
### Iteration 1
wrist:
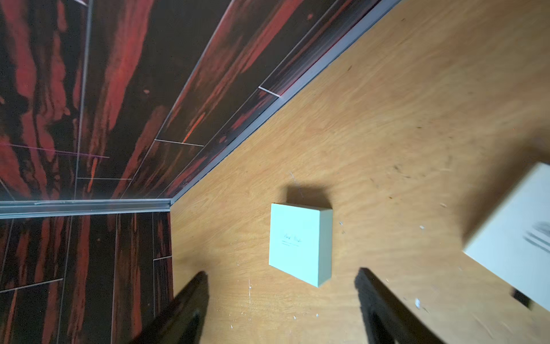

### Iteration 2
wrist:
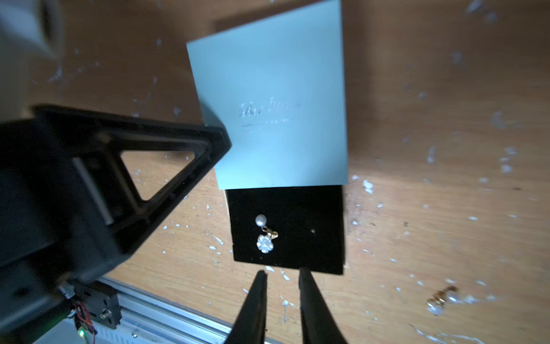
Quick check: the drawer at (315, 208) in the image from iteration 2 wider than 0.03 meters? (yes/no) Yes
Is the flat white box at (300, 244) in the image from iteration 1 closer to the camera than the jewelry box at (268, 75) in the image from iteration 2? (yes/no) No
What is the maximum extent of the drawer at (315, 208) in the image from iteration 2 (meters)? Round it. 0.08 meters
